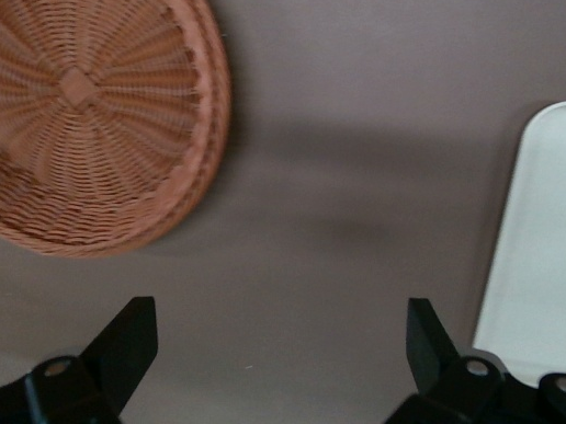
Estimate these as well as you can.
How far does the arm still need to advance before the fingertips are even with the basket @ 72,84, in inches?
Something like 9.2 in.
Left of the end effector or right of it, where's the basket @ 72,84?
Left, as far as I can tell.
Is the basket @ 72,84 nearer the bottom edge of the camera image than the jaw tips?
No.
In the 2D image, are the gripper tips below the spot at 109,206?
Yes.
